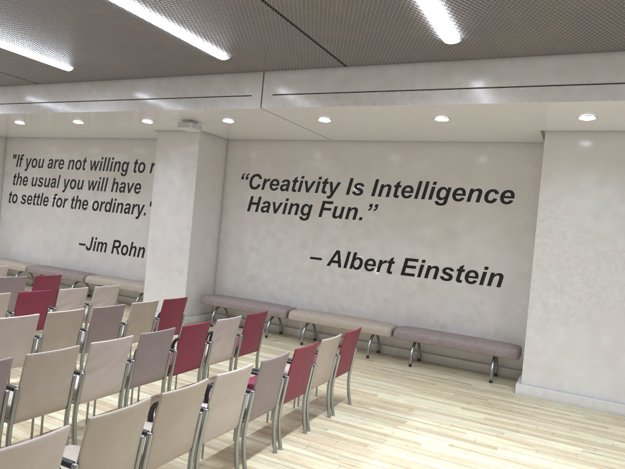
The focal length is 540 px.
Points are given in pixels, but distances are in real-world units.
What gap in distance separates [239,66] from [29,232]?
8488mm

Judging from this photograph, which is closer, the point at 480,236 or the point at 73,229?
the point at 480,236

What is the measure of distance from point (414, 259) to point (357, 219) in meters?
1.19

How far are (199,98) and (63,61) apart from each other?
79.2 inches

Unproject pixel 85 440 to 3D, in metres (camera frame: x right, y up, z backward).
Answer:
(-1.15, -1.04, -2.74)

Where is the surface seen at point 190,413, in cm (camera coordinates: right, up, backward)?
(-79, -115, -350)

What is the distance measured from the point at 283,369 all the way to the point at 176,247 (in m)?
5.86

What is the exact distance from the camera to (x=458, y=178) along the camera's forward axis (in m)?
8.50

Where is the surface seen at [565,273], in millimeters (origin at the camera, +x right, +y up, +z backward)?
(3277, -495, -7010)

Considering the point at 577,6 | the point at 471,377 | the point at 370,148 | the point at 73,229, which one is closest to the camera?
the point at 577,6

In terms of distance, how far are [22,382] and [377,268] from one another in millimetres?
6135

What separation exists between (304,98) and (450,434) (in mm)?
4382

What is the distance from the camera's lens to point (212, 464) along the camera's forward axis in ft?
14.1

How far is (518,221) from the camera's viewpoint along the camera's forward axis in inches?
318

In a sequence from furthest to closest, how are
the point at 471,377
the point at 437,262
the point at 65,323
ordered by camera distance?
the point at 437,262, the point at 471,377, the point at 65,323

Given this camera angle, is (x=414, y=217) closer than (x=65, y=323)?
No

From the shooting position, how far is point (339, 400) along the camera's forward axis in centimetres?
621

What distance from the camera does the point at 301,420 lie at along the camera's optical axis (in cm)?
547

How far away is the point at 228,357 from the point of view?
609 centimetres

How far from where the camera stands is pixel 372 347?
354 inches

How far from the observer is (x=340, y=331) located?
30.6ft

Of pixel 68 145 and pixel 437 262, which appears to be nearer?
pixel 437 262

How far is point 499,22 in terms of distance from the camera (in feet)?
16.5
